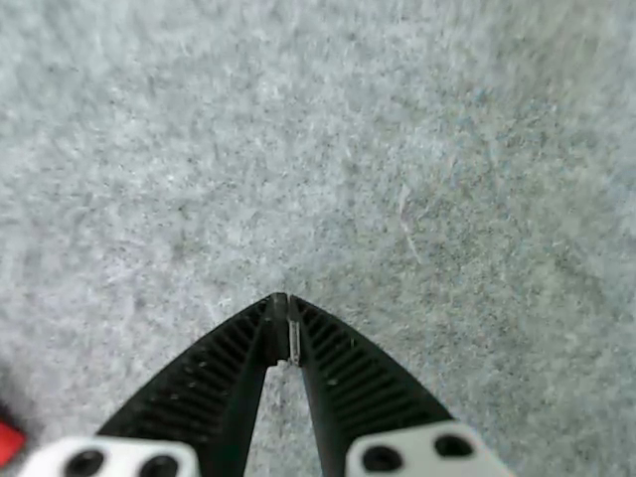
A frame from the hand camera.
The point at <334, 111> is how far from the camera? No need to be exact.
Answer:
around 5 in
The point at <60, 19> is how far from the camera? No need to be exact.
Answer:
around 5 in
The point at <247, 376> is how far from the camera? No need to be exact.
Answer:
around 4 in
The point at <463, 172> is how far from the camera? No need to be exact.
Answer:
around 5 in
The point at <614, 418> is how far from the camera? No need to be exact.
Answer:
around 6 in
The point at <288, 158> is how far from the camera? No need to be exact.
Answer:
around 5 in
